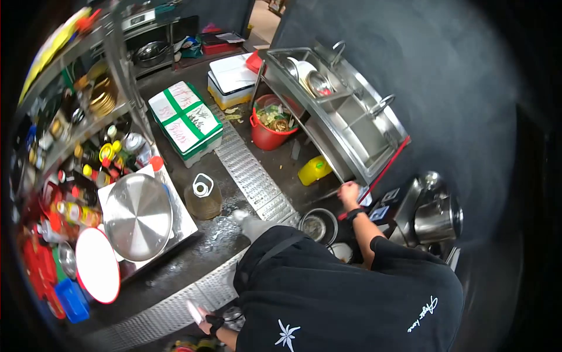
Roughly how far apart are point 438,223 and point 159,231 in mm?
1484

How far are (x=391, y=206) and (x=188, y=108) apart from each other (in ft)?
5.68

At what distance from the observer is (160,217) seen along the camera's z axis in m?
0.45

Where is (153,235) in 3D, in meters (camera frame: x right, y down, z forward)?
(-0.412, 0.186, 0.434)

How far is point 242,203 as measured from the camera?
58.64 inches

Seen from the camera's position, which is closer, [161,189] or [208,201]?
[161,189]

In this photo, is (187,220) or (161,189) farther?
(187,220)

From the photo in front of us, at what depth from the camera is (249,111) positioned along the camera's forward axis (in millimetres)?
1726

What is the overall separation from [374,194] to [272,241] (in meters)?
1.53

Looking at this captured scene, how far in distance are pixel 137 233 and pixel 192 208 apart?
0.77m

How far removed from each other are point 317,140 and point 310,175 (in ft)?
1.20

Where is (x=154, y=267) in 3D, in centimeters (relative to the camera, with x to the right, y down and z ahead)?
(-100.2, 70.1, 99.0)

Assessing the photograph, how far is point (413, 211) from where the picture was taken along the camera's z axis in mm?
1028

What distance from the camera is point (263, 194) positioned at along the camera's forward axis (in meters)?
1.57

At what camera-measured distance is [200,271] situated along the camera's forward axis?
118.1 cm

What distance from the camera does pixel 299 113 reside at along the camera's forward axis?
127.4 centimetres

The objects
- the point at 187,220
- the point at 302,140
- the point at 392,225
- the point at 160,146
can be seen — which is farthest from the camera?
the point at 302,140

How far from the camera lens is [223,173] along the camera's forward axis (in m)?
1.51

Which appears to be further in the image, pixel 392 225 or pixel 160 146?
pixel 160 146

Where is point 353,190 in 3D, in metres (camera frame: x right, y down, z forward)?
(0.250, 0.051, 0.614)

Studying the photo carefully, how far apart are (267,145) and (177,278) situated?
1.44 m

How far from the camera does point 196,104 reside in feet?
4.15

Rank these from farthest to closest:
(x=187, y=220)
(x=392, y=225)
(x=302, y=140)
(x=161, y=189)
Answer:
1. (x=302, y=140)
2. (x=392, y=225)
3. (x=187, y=220)
4. (x=161, y=189)
